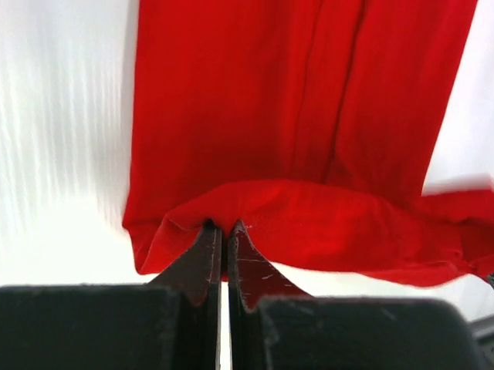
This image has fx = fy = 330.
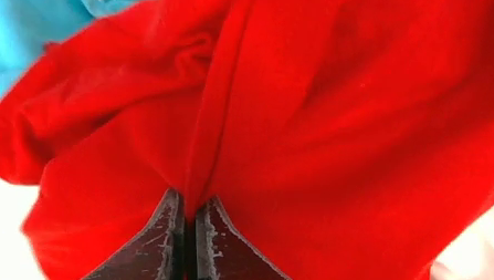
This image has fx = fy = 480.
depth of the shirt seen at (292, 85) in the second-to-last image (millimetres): 211
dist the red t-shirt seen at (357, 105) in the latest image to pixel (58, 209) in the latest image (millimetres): 107
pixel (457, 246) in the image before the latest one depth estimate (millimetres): 239
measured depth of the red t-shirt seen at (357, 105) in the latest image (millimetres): 149
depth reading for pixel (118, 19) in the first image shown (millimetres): 165
